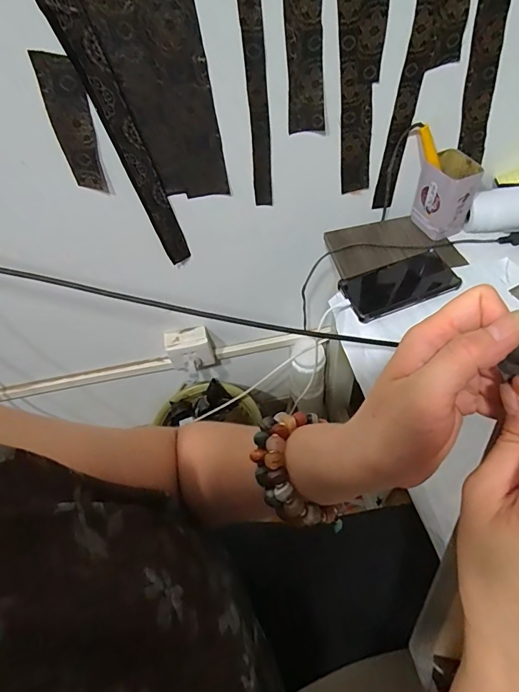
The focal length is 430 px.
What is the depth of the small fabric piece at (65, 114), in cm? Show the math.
Edge pixels: (49, 52), (95, 191)
Real size ≈ 18.2 cm
Apparent size = √((95 − 49)² + (191 − 52)²) = 146 px
Distance from the camera = focal length × real size / apparent size = 430 × 18.2 / 146 = 53.6 cm
